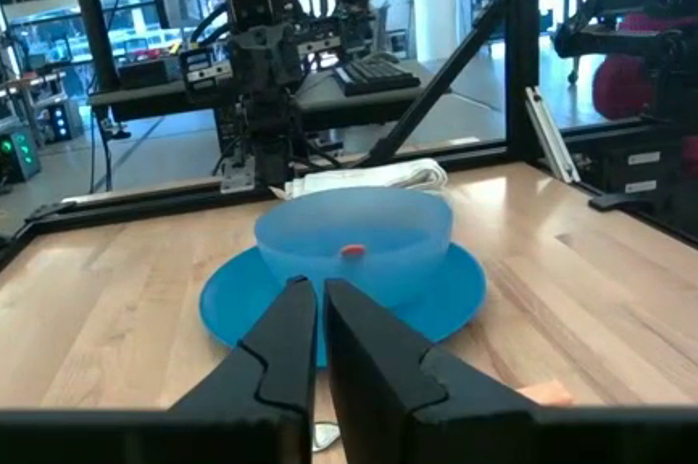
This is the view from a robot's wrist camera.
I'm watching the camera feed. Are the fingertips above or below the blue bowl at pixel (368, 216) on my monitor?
below

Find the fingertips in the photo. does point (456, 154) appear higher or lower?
higher

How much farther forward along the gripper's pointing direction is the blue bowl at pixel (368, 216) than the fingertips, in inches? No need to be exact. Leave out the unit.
15

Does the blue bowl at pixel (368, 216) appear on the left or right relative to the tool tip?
right

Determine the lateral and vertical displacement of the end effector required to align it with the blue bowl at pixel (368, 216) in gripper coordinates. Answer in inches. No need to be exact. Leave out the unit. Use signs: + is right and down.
(3, 5)

